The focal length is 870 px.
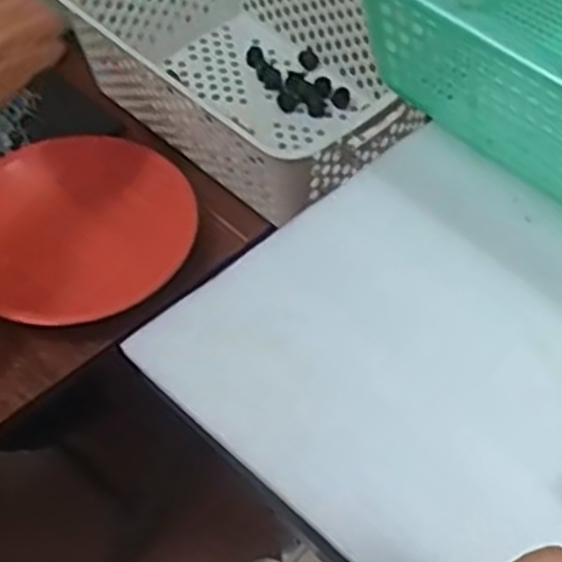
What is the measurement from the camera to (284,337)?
17.28 inches

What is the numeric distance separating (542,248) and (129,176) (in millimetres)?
464

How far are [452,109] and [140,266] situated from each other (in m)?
0.437

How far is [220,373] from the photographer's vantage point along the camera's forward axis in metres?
0.428

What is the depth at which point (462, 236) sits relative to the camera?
1.532 ft

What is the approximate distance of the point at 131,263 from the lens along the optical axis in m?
0.854

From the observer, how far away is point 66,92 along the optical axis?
85.2 centimetres

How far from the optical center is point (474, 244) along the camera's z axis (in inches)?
18.28

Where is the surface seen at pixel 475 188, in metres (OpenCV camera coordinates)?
(0.108, -0.050, 0.480)

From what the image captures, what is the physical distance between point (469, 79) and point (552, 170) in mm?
64

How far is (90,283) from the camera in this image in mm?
858

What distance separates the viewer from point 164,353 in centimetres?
43.8

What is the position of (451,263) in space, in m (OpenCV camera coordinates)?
(0.091, -0.009, 0.458)

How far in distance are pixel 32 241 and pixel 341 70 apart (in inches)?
13.21

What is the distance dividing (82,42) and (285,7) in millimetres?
210

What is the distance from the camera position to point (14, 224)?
2.740ft

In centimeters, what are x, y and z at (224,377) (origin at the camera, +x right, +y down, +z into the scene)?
(-2.7, 4.7, 42.7)
